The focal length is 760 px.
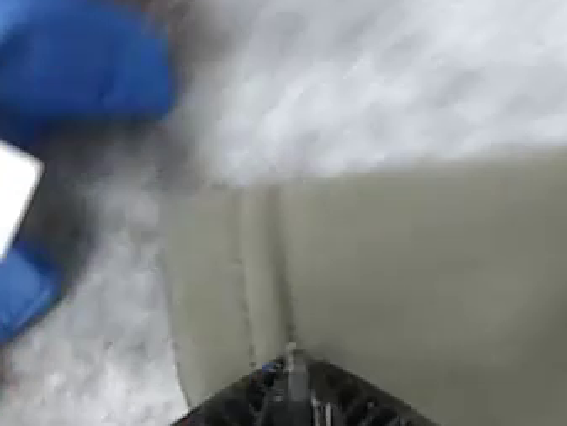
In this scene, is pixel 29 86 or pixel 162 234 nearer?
pixel 29 86

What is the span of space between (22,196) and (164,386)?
0.044 m

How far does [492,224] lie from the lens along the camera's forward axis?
0.401 feet

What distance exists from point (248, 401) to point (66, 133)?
0.060 metres

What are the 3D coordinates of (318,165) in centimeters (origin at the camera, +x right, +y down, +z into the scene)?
(0.6, -0.8, 13.3)

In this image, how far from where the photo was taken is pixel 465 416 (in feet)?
0.393

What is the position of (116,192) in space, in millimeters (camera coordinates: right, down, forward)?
(-29, -3, 137)

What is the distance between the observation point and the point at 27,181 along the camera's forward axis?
0.335ft

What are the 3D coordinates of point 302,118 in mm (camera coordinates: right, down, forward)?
(3, -16, 135)

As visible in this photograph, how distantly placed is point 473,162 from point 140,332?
0.064m

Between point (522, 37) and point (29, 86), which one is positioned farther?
point (522, 37)

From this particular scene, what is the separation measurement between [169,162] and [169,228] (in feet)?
0.038

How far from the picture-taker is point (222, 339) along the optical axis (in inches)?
4.99

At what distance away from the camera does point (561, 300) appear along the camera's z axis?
11.9 cm

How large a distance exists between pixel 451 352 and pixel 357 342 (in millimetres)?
15

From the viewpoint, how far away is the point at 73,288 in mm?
135

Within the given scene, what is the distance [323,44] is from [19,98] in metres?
0.052

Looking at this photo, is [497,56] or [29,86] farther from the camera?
[497,56]

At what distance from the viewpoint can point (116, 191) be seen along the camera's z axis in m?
0.137

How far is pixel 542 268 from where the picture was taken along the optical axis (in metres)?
0.120

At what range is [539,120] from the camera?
13.0 cm
